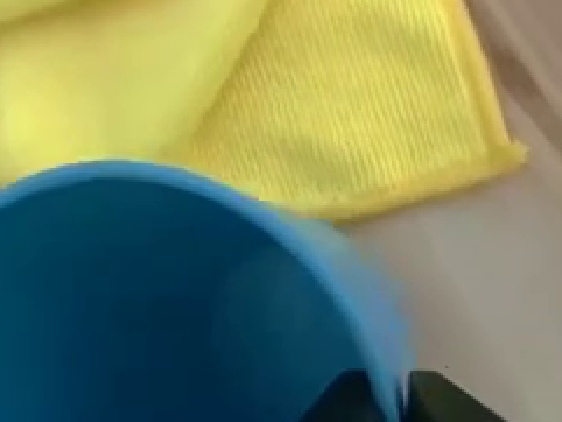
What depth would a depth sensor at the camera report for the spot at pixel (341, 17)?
About 21.6cm.

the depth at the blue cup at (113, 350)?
About 14.6cm.

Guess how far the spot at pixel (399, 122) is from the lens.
About 20.8cm.

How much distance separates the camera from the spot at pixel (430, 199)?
About 20.6cm.

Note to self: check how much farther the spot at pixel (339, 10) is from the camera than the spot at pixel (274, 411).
About 6.1cm.

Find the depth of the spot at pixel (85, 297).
About 13.7cm.

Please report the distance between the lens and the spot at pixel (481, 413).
About 8.9cm.

